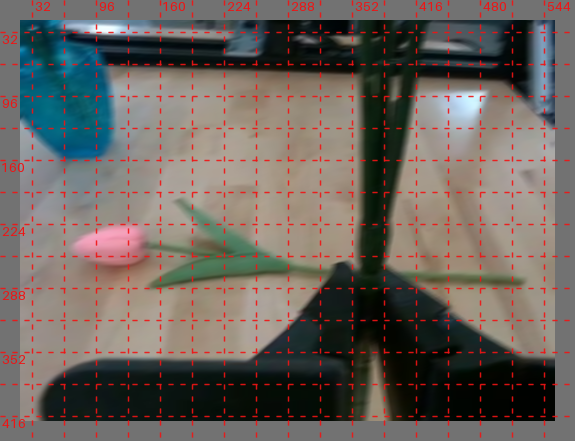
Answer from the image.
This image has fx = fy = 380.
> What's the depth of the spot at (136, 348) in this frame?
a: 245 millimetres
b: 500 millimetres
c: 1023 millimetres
a
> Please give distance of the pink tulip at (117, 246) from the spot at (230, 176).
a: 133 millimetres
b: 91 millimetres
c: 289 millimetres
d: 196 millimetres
a
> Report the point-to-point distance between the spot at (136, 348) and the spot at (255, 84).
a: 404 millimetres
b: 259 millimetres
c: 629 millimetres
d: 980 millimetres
a
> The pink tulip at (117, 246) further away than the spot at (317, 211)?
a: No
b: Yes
a
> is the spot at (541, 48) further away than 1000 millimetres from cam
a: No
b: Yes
a
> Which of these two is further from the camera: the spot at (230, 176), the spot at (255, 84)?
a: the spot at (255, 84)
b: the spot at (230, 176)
a
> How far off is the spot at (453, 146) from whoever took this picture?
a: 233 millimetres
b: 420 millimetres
b
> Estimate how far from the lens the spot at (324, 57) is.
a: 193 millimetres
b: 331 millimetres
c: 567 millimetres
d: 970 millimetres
c
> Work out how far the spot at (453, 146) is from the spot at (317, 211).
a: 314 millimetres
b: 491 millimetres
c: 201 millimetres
c
